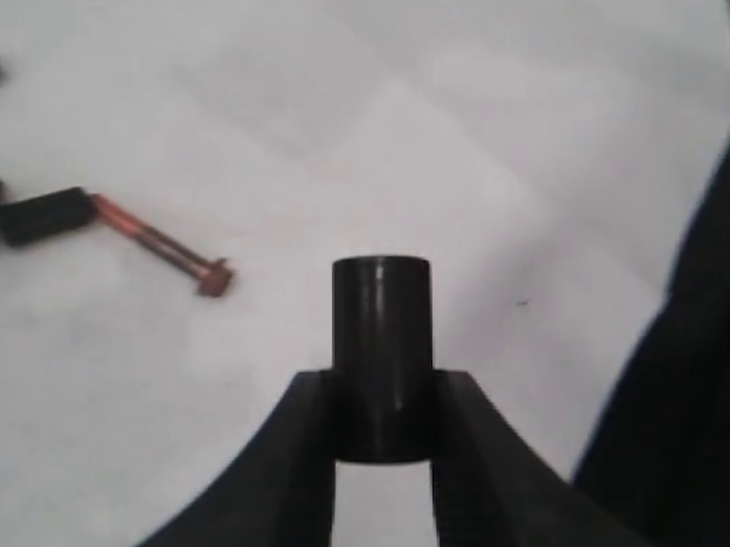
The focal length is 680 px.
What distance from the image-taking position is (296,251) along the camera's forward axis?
0.314 m

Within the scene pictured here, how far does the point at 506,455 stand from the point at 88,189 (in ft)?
0.835

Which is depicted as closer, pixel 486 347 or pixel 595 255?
pixel 486 347

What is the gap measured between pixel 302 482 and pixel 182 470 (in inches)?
7.72

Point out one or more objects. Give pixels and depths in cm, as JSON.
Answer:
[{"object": "short black sleeve", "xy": [383, 309], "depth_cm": 11.3}]

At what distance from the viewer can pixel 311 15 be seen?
0.367 metres

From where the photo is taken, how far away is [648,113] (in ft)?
1.378

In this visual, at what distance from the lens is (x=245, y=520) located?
0.074m

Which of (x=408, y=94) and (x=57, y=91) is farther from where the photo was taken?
(x=408, y=94)

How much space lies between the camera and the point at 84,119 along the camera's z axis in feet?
1.003

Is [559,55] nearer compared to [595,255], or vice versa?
[595,255]

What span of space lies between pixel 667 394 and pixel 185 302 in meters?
0.241

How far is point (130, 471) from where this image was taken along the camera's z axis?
0.259 metres

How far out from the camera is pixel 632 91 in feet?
1.387

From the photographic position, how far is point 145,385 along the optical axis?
272 mm

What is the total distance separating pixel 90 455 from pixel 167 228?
0.097 m

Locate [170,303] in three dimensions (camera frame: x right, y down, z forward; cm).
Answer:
(-8.1, 1.3, 28.7)

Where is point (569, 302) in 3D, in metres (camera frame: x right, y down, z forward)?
(0.105, 0.015, 0.351)
